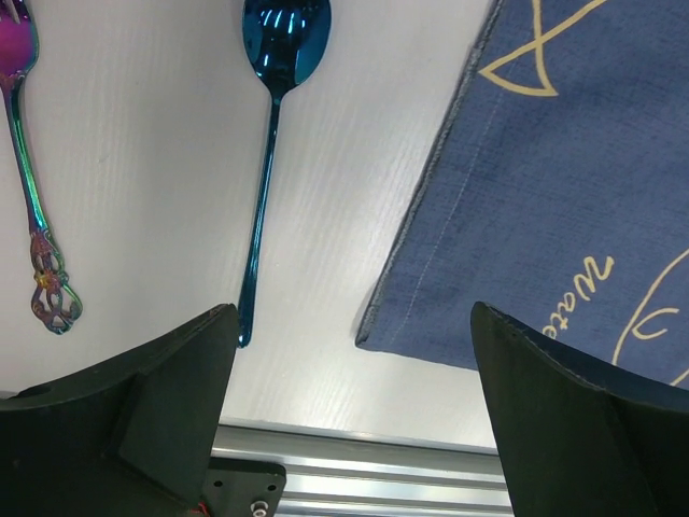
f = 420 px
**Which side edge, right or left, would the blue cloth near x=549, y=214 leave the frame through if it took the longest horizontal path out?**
left

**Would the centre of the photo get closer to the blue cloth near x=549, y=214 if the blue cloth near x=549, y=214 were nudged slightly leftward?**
yes

